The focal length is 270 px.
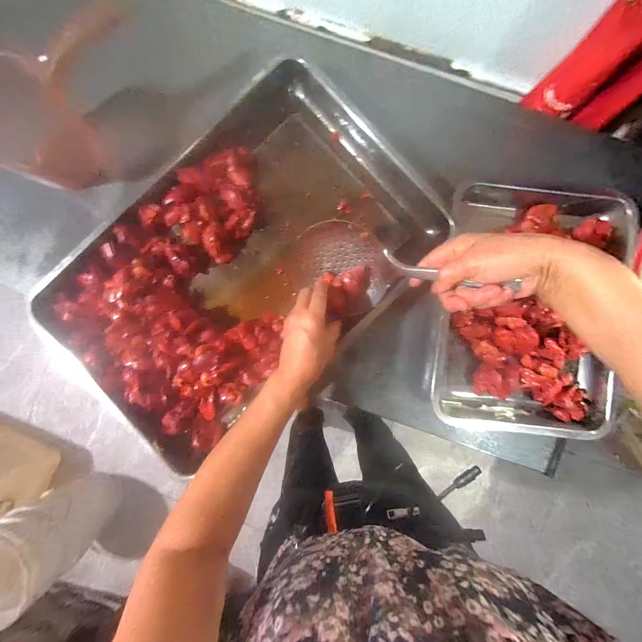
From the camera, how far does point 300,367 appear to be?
0.347 meters

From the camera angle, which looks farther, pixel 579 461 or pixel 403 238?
pixel 579 461

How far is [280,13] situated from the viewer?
596mm

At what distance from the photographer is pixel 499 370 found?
0.439 metres

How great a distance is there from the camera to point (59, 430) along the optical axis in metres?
1.341

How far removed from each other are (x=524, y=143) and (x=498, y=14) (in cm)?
27.9

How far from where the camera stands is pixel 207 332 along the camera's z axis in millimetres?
442

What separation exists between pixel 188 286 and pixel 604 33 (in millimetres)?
759

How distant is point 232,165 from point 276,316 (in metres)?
0.259

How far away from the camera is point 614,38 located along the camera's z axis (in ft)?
1.311

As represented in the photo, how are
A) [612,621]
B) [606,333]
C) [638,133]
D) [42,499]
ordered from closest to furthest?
[606,333]
[638,133]
[42,499]
[612,621]

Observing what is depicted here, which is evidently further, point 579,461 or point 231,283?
point 579,461

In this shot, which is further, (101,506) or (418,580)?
(101,506)

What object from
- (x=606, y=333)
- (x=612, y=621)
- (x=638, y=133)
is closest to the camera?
(x=606, y=333)

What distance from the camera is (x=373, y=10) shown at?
579 mm

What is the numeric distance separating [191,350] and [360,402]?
293 millimetres

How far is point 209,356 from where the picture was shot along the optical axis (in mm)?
421

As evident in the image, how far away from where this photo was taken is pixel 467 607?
0.197 m

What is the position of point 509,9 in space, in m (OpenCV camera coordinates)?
(0.338, -0.560, 0.490)

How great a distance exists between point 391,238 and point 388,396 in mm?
276

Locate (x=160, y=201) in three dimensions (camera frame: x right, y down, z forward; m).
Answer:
(-0.259, -0.192, 0.440)

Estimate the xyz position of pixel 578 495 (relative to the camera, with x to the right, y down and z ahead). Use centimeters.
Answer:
(129.7, 87.9, 137.3)

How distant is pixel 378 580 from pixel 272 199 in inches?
19.83
